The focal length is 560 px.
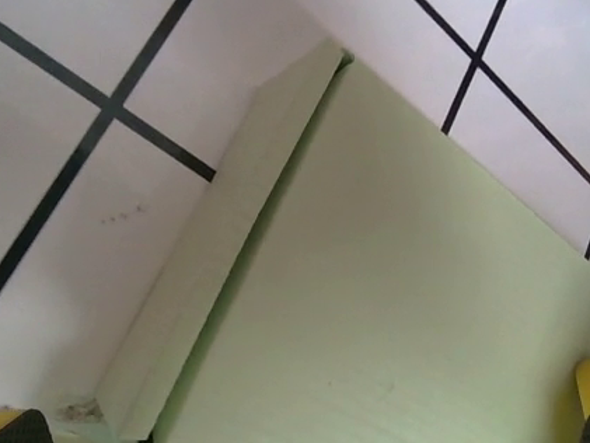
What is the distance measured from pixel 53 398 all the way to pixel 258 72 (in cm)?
10.7

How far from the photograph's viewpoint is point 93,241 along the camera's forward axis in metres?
0.14

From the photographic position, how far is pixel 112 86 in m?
0.15

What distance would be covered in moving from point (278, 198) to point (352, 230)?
0.02 m

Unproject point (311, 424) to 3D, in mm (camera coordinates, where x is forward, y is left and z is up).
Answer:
(127, -4, -47)

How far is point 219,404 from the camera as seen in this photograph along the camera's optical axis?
11.6 centimetres

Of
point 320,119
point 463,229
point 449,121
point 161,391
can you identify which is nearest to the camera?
point 161,391

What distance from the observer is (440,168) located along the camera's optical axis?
14.9 centimetres

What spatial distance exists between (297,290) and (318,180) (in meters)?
0.03

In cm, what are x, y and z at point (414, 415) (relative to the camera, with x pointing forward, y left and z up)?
(14.1, -3.1, -5.0)

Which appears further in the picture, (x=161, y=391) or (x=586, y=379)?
(x=586, y=379)

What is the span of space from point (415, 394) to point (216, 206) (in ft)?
0.23

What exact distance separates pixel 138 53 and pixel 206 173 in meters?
0.04

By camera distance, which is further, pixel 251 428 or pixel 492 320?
pixel 492 320

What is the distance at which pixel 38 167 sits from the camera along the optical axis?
0.14 meters

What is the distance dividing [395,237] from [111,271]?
7.4cm

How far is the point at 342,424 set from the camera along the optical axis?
131mm

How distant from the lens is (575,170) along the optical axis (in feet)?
0.80

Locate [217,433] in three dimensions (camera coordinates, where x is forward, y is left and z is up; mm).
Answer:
(116, 16, -45)

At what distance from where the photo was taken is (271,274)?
0.403ft

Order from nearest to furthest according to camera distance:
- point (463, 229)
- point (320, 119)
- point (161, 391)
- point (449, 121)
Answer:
point (161, 391) → point (320, 119) → point (463, 229) → point (449, 121)

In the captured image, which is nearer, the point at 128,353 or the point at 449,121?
the point at 128,353

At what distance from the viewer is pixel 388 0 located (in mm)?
195
